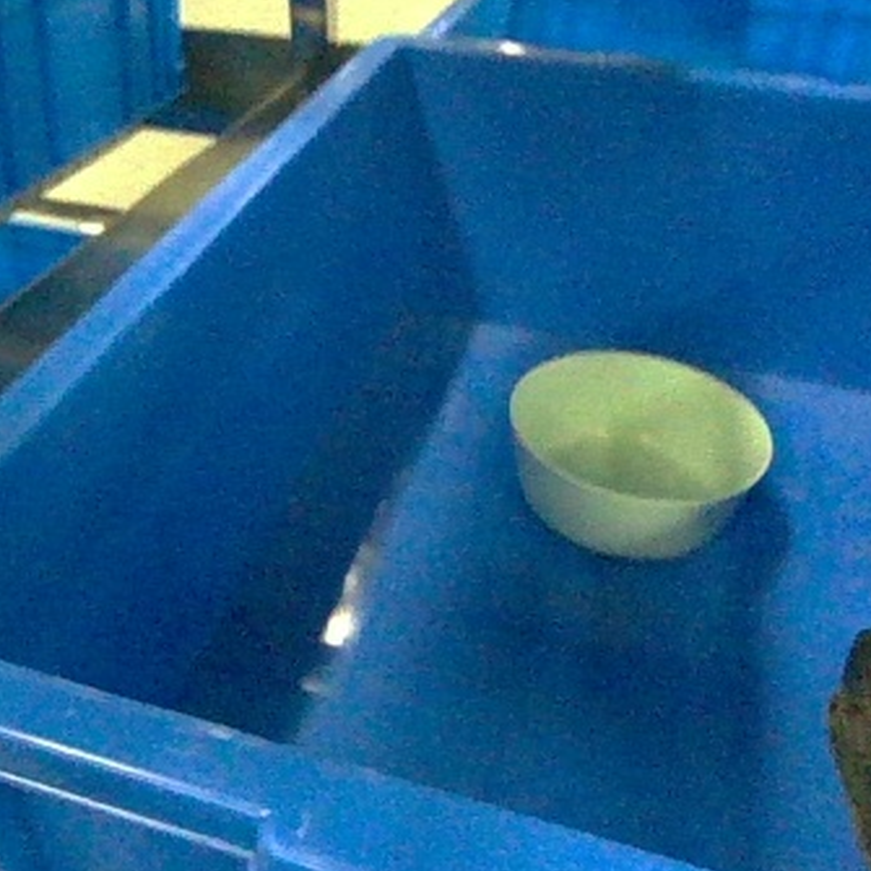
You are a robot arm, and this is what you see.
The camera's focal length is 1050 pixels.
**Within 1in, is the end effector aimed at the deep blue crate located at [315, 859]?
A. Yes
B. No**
B. No

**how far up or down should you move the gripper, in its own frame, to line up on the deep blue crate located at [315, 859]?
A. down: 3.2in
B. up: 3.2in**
A. down: 3.2in

